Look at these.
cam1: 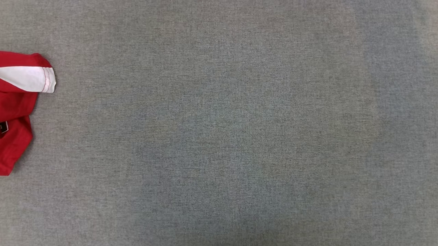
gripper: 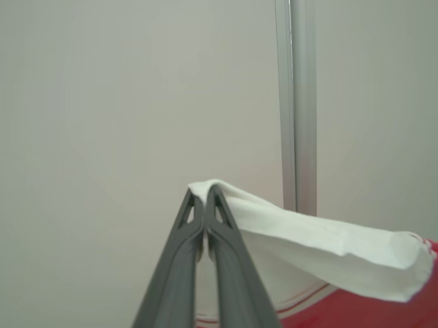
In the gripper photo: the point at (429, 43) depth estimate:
44.1 cm.
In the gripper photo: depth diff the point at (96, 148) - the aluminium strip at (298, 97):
-9.6 cm.
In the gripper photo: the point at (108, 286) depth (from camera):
34.5 cm.
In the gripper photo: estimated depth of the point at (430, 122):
47.0 cm.
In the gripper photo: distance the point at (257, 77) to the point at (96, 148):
26.4 cm.
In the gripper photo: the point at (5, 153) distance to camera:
27.6 cm.
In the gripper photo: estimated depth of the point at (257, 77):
38.6 cm.
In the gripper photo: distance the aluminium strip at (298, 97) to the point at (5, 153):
43.2 cm.
